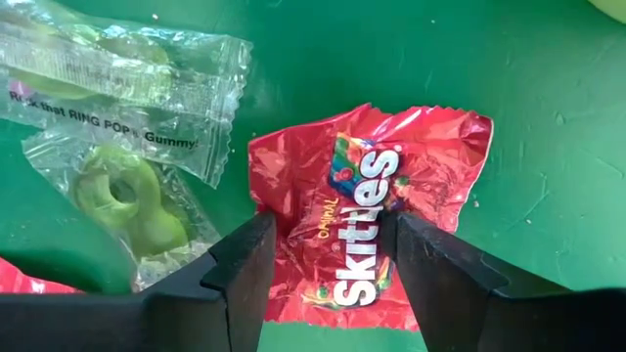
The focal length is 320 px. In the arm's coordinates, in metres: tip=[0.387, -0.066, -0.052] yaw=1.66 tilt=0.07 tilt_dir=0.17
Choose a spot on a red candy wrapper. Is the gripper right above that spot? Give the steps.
Red candy wrapper: at (348, 166)
Going straight down, the gripper lands at: (341, 227)
Error right in the image ≈ 0.001 m
Error up in the image ≈ 0.022 m
Image right, in the arm's axes = (cos(yaw), sin(yaw)) = (cos(1.66), sin(1.66)) = (-0.089, 0.996)
Image up, in the arm's axes = (-sin(yaw), cos(yaw)) = (-0.996, -0.089)
Move = error right * image right + error up * image up = 0.001 * (-0.089, 0.996) + 0.022 * (-0.996, -0.089) = (-0.022, -0.001) m
Target = tip + move = (0.387, -0.066) + (-0.022, -0.001) = (0.365, -0.067) m
Distance to move = sqrt((-0.022)^2 + (-0.001)^2) = 0.022 m
Lined up (within 0.02 m)? 0.022 >= 0.02, so no
